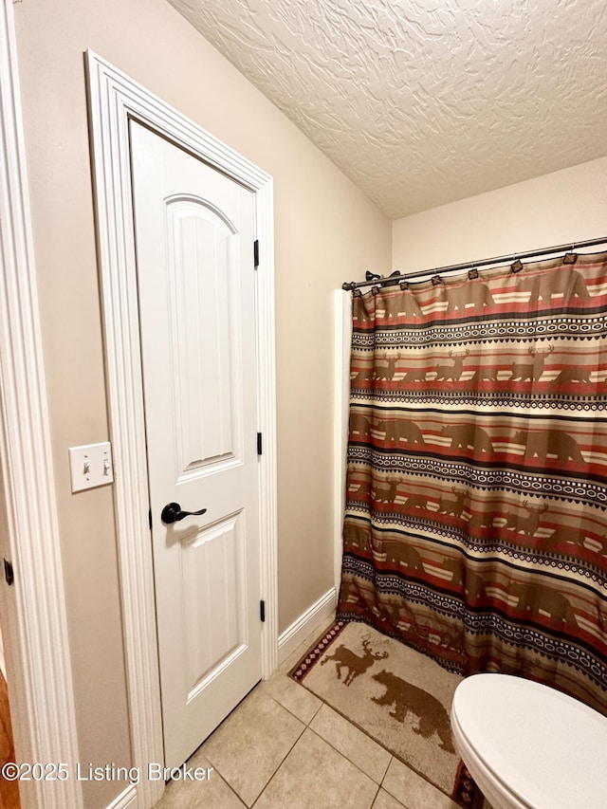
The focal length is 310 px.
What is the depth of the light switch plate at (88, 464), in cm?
82.2
